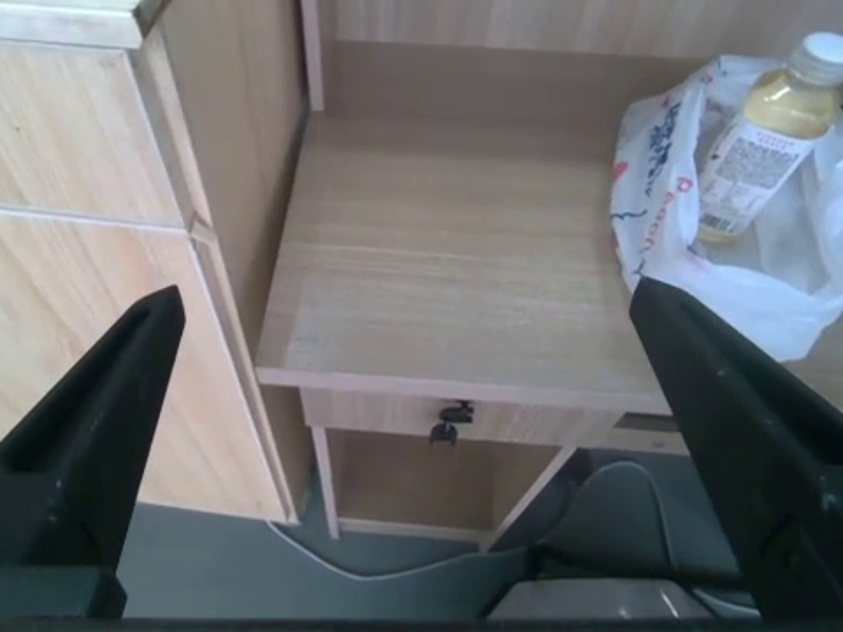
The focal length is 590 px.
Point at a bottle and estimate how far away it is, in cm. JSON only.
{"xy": [791, 111], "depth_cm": 41.9}
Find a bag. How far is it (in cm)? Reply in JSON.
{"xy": [785, 295], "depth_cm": 38.7}
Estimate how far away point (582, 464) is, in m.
1.124
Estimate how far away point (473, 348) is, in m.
0.461
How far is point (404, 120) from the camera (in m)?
0.620
